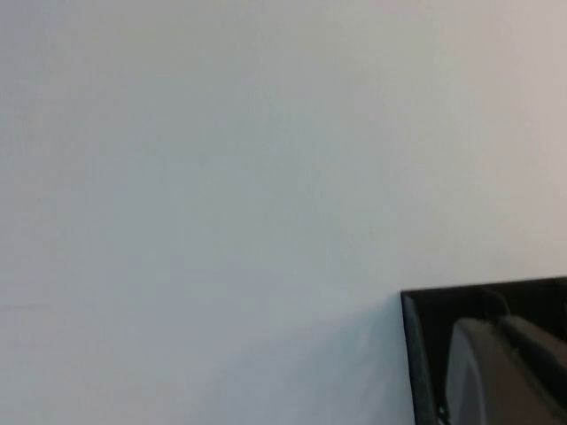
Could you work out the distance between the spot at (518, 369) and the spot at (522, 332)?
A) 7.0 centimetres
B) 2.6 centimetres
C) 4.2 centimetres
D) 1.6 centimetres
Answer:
D
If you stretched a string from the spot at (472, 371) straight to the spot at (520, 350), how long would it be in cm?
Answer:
1.0 centimetres.
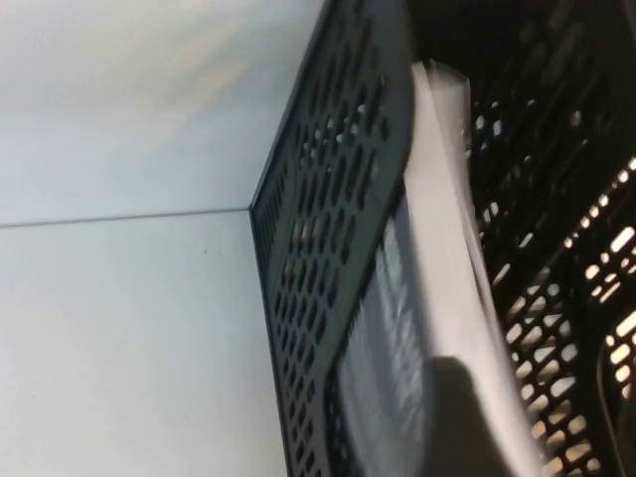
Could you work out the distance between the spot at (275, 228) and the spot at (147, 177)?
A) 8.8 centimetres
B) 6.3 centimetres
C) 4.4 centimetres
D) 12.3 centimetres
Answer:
A
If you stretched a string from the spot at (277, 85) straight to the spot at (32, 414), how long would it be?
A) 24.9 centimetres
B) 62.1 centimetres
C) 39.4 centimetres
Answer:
A
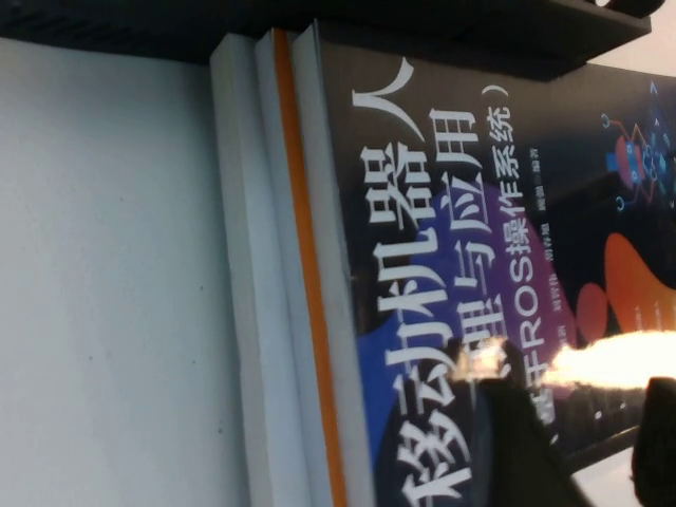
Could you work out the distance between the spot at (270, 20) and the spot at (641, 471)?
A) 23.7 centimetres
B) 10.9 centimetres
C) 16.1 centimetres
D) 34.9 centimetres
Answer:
C
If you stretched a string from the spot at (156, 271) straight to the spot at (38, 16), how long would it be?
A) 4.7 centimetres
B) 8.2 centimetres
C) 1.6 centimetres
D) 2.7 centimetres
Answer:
B
